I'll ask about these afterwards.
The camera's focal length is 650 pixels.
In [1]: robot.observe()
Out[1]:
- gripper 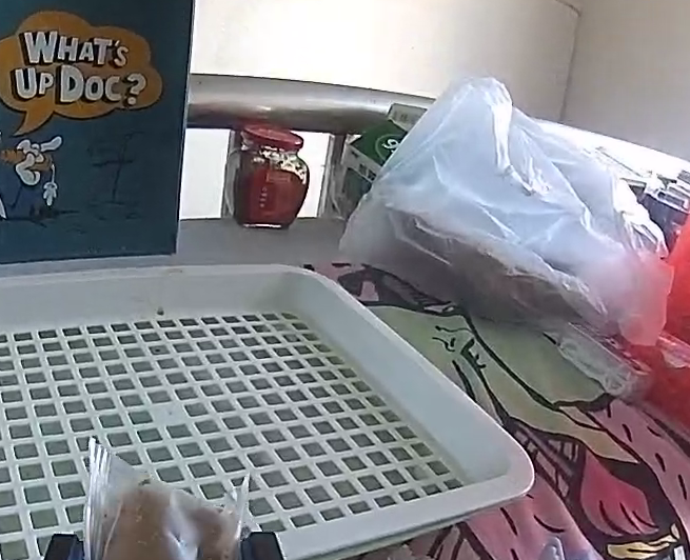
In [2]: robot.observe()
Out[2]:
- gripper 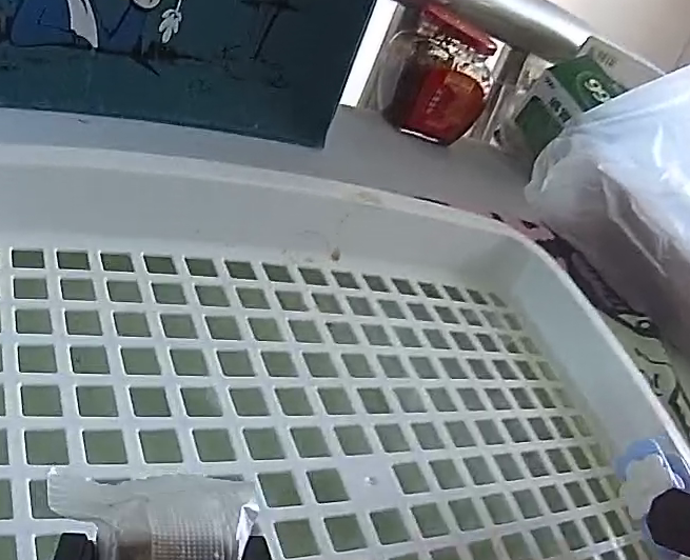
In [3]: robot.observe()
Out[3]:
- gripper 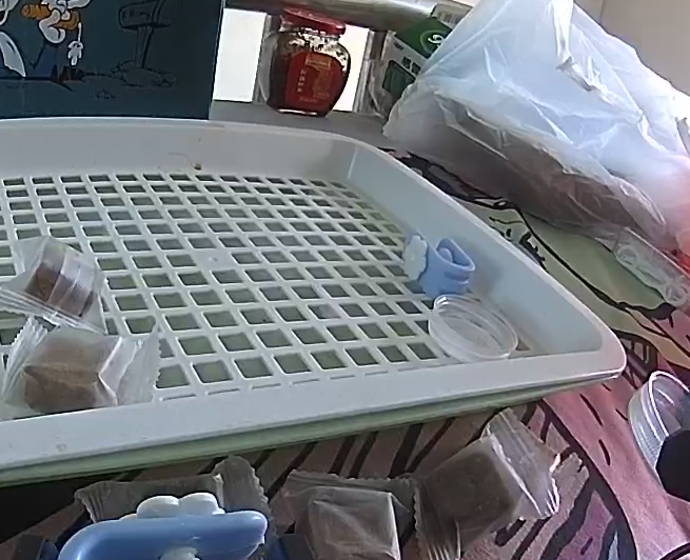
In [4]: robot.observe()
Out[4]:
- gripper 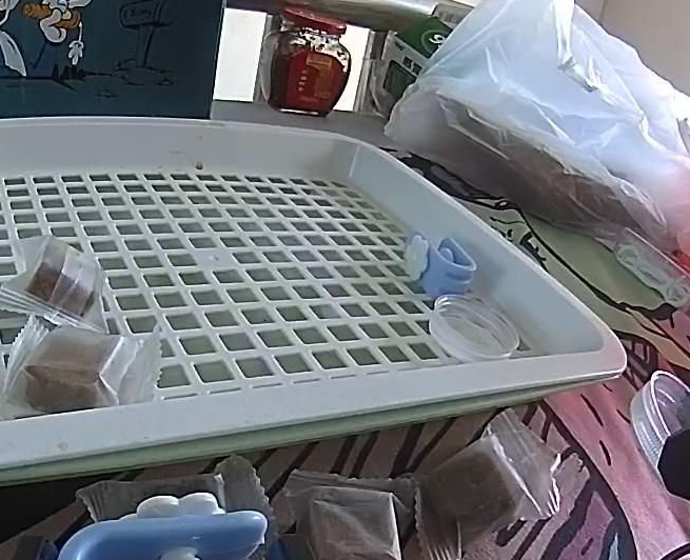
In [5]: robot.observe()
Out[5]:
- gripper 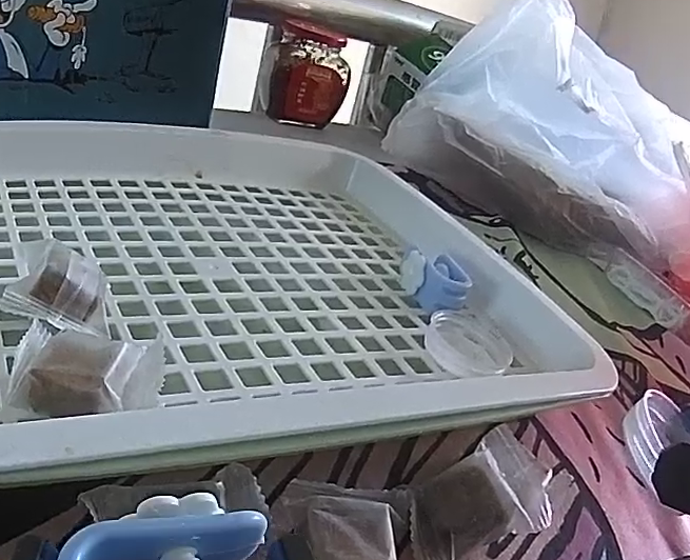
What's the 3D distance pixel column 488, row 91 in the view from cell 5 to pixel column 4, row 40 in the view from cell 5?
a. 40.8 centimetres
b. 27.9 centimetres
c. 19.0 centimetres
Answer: a. 40.8 centimetres
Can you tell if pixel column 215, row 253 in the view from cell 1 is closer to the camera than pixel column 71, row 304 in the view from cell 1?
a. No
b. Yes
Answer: a. No
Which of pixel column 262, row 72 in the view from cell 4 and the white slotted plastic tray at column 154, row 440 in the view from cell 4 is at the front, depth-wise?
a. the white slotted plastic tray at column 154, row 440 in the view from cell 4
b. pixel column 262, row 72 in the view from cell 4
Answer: a. the white slotted plastic tray at column 154, row 440 in the view from cell 4
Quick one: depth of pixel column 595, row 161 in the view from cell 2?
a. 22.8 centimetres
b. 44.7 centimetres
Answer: b. 44.7 centimetres
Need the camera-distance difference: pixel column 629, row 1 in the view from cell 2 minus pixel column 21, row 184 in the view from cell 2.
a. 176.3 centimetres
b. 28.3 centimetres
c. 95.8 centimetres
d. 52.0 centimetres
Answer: a. 176.3 centimetres
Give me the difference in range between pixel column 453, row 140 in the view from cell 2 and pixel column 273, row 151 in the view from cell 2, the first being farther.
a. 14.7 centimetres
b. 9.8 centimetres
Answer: a. 14.7 centimetres
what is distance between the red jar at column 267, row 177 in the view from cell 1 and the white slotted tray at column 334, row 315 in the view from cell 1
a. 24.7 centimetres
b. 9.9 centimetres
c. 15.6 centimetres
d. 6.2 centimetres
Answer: a. 24.7 centimetres
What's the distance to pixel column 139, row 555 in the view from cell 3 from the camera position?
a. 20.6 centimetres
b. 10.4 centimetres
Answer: b. 10.4 centimetres
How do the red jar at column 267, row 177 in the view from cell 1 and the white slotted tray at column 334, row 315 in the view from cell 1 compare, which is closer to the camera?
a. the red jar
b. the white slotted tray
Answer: b. the white slotted tray
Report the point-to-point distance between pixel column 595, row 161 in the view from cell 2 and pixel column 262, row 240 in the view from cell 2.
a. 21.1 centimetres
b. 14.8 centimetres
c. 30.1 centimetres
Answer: c. 30.1 centimetres
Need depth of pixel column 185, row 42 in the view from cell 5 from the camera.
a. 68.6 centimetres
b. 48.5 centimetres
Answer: b. 48.5 centimetres
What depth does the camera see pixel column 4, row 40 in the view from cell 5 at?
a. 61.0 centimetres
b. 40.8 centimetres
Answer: b. 40.8 centimetres
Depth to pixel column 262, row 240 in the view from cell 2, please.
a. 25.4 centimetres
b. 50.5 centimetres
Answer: a. 25.4 centimetres
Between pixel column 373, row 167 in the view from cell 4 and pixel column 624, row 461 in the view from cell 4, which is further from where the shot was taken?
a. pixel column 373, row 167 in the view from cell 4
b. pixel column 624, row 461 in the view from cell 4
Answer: a. pixel column 373, row 167 in the view from cell 4
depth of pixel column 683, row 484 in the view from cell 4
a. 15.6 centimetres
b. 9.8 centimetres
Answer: a. 15.6 centimetres
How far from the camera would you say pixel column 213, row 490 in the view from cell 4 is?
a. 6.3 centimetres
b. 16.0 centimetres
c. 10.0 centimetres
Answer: b. 16.0 centimetres
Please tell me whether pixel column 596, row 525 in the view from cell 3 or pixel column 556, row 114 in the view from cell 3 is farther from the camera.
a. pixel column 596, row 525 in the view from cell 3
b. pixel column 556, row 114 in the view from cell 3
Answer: b. pixel column 556, row 114 in the view from cell 3
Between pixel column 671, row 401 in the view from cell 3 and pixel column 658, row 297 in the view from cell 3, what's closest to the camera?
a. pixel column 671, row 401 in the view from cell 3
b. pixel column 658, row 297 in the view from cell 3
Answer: a. pixel column 671, row 401 in the view from cell 3
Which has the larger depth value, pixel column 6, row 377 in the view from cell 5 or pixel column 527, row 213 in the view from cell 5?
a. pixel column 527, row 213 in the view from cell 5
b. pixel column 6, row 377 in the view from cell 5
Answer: a. pixel column 527, row 213 in the view from cell 5
